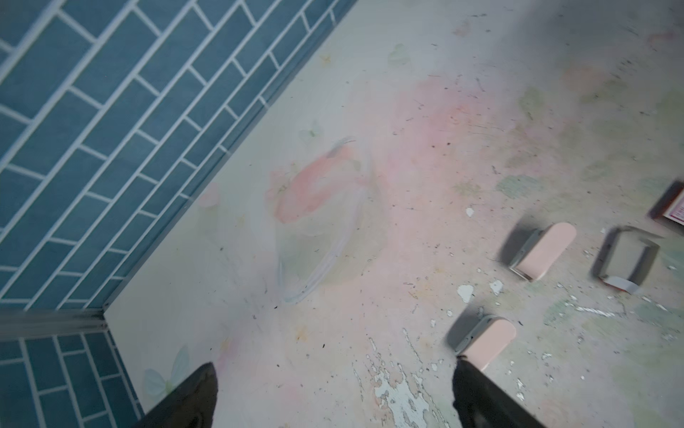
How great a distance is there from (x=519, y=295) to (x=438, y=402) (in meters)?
0.154

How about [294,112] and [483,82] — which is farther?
[294,112]

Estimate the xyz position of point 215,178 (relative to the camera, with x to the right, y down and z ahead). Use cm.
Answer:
(-23.7, -10.1, 48.2)

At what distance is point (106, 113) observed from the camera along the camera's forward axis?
34.4 centimetres

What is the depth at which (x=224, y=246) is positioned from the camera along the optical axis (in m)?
0.437

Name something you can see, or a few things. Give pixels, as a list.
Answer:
- staples (627,259)

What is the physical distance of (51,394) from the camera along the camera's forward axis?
15.70 inches

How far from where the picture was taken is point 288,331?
1.192 feet

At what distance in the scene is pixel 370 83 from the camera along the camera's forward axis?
424 millimetres

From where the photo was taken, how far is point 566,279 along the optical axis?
10.95 inches

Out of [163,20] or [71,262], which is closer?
[163,20]

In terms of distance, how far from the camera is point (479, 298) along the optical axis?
11.78 inches

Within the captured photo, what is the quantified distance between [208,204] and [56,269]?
0.874 ft

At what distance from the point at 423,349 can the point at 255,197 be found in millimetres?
354

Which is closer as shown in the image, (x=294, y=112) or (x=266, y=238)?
(x=266, y=238)

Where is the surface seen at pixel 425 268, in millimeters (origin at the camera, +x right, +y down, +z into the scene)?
(125, 45, 326)

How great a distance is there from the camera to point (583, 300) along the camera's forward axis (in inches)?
10.62

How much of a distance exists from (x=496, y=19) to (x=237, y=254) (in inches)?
21.77
